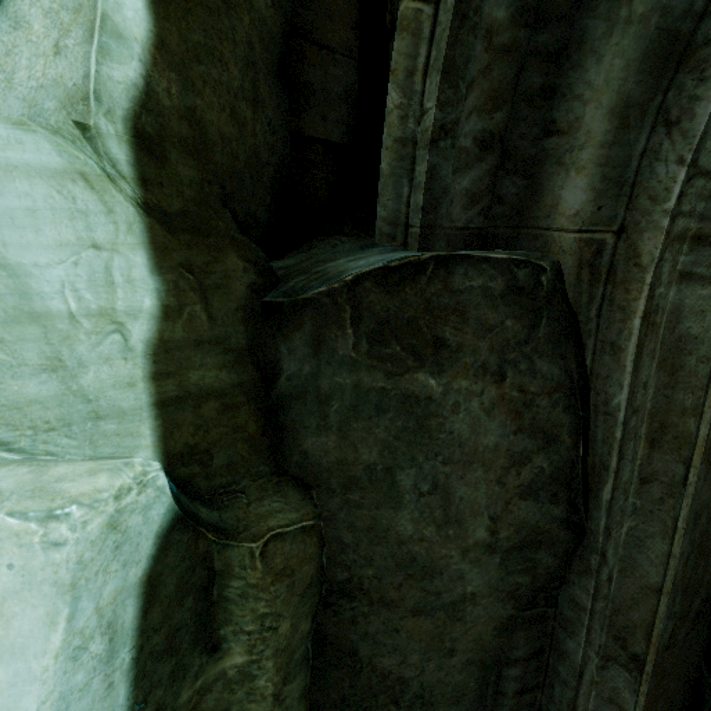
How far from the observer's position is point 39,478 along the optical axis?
0.86 m

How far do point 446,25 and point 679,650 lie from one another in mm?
2418

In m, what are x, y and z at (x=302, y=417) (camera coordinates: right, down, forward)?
(-0.18, 0.22, 1.49)

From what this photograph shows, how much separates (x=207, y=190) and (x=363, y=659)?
1.92 metres

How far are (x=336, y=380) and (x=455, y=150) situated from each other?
0.88 meters

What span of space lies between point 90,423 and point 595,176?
1.66 metres

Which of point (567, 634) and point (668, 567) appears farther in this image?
point (567, 634)

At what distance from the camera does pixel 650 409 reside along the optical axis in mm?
1543

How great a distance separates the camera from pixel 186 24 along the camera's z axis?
52.6 inches

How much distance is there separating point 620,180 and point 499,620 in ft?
5.73

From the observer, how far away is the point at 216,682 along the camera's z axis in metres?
1.25

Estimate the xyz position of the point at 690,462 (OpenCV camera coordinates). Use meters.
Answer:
(1.13, 0.37, 1.52)

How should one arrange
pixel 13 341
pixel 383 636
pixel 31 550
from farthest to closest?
pixel 383 636 > pixel 13 341 > pixel 31 550

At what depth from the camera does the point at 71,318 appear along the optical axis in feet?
3.69

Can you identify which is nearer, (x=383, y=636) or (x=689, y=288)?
(x=689, y=288)

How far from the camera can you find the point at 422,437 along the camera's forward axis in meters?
1.52

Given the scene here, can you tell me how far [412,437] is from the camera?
1.51 meters

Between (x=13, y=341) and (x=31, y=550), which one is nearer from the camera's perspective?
(x=31, y=550)

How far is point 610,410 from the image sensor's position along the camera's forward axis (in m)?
1.62

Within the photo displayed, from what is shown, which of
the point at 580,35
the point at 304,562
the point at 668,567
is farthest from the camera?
the point at 668,567

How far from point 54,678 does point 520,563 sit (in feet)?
5.15

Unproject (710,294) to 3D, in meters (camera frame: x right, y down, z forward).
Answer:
(1.10, -0.18, 1.44)

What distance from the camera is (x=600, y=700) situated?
183 centimetres
